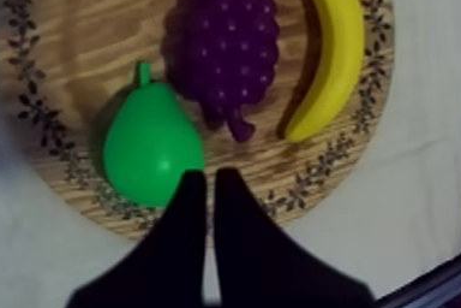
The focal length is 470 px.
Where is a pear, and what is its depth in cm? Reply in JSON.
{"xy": [149, 141], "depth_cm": 29.3}
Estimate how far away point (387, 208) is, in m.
0.427
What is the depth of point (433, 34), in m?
0.427
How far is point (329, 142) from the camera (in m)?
0.390
